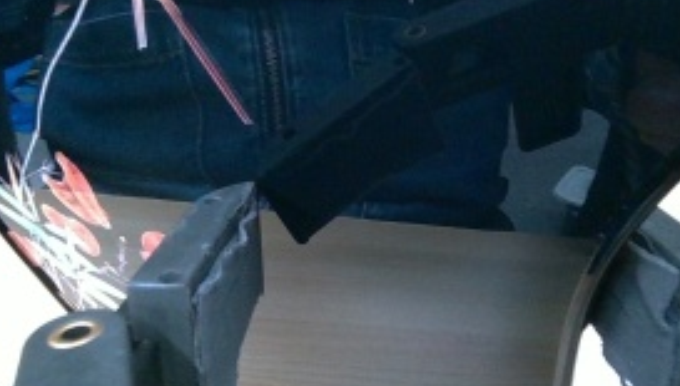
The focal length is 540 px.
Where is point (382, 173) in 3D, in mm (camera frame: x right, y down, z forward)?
(7, -3, 88)

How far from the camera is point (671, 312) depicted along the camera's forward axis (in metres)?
0.071

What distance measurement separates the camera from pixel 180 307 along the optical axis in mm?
69

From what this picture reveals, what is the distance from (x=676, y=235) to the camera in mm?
76

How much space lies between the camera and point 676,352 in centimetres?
6.9

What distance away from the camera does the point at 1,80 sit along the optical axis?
5.89 inches

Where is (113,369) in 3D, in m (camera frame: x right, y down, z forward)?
(-0.024, 0.019, 0.060)

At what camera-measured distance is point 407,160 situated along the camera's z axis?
3.35 inches

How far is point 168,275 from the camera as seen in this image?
0.072 metres

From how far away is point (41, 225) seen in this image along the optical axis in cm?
18.5

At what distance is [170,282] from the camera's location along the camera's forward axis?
0.071 m

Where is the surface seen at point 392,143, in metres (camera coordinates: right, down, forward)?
(0.008, -0.008, 0.085)
